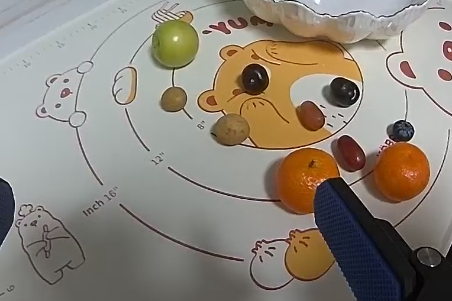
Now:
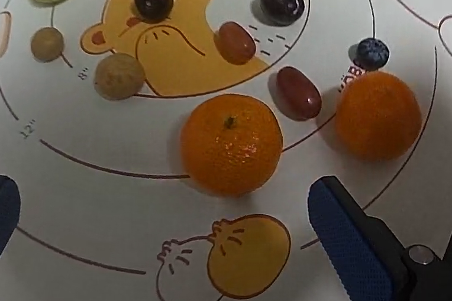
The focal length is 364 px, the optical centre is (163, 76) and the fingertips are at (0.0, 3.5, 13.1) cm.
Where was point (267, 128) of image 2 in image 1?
[333, 171]
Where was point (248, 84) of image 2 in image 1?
[318, 144]
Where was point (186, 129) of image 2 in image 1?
[280, 168]
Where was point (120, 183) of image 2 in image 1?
[228, 201]
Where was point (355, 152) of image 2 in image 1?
[384, 194]
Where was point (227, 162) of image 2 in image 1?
[308, 190]
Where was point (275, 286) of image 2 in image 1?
[328, 274]
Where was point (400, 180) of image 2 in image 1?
[412, 216]
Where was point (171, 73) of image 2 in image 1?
[265, 132]
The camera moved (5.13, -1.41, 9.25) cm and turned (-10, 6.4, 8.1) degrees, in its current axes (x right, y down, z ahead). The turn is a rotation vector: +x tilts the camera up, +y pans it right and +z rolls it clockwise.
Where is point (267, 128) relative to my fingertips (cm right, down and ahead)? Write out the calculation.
Match in image 1: (333, 171)
Lens distortion: too large to triangulate
Depth by eye ~ 15.4 cm
Right of the camera = (x - centre x) * depth / focal length = (267 - 163) * 15.4 / 364 = 4.4 cm
Down from the camera = (y - centre y) * depth / focal length = (128 - 76) * 15.4 / 364 = 2.2 cm
From the fingertips = (right, down, depth) - fingertips = (4.4, 2.2, 15.4) - (0.0, 3.5, 13.1) = (4.4, -1.3, 2.3) cm
Between the fingers? no
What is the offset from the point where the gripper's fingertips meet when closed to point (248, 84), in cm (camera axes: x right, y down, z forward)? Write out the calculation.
Match in image 1: (318, 144)
Lens distortion: too large to triangulate
Depth by eye ~ 20.9 cm
Right of the camera = (x - centre x) * depth / focal length = (248 - 163) * 20.9 / 364 = 4.9 cm
Down from the camera = (y - centre y) * depth / focal length = (84 - 76) * 20.9 / 364 = 0.5 cm
From the fingertips = (right, down, depth) - fingertips = (4.9, 0.5, 20.9) - (0.0, 3.5, 13.1) = (4.9, -3.0, 7.8) cm
Between the fingers? no
